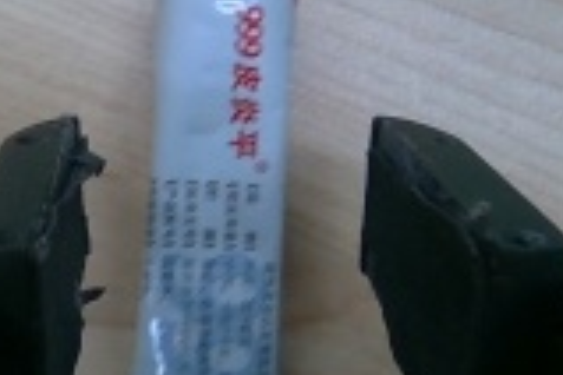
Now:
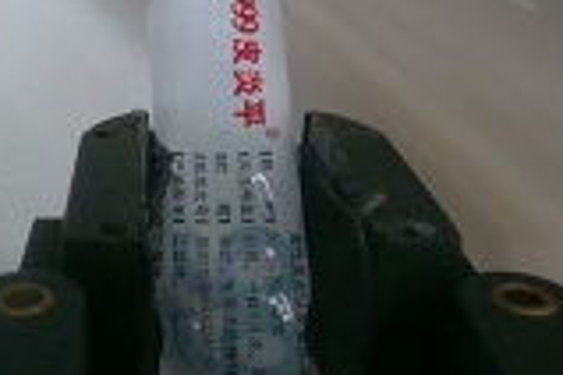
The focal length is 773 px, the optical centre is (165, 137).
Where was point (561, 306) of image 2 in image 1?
on the gripper
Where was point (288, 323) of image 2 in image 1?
moved
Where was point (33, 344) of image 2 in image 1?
on the gripper
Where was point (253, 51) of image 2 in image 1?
moved
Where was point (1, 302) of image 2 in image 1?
on the gripper
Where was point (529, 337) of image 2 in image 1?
on the gripper
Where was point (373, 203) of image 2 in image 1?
on the gripper
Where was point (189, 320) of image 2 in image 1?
moved
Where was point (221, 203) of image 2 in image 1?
moved
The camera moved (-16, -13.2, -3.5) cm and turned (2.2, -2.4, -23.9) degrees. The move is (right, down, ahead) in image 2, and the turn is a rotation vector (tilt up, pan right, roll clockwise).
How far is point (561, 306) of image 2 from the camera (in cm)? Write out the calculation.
In image 1: it moves with the camera, so can't triangulate
Depth ≈ 7.1 cm
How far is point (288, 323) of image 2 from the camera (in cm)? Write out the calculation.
In image 1: it moved, so can't triangulate
Depth ≈ 9.2 cm
